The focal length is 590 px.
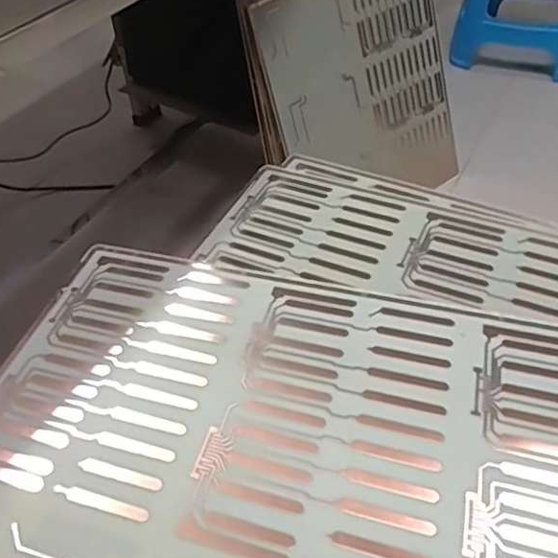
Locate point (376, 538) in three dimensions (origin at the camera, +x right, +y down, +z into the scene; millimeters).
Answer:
(53, 143, 346)

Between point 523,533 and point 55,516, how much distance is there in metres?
0.266

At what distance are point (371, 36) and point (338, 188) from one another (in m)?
0.654

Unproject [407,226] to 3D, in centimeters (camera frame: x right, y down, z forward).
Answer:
(11.4, -4.7, 53.0)

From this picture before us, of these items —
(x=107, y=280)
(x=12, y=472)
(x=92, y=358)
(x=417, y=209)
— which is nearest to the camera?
(x=12, y=472)

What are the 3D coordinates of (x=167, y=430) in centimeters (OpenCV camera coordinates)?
(-7.3, 9.8, 39.6)

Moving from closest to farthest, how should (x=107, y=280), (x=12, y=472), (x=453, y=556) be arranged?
1. (x=453, y=556)
2. (x=12, y=472)
3. (x=107, y=280)

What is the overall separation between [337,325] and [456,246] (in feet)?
0.447

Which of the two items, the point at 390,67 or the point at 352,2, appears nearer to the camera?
the point at 352,2

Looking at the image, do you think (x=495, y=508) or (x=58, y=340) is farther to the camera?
(x=58, y=340)

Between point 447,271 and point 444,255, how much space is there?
19 millimetres

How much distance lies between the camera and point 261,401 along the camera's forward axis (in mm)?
410

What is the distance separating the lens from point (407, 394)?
40.8 centimetres

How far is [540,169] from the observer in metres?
1.461

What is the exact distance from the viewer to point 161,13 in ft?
4.173

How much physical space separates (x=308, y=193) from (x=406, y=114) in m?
0.729

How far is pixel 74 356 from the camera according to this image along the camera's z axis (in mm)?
446

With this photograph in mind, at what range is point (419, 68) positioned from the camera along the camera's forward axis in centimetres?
120.2

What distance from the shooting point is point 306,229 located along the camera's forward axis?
535 mm

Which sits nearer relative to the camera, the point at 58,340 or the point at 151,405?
the point at 151,405

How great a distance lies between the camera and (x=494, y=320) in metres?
0.451

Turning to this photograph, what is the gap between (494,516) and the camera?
351 millimetres

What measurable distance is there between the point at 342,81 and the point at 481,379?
80.4 cm
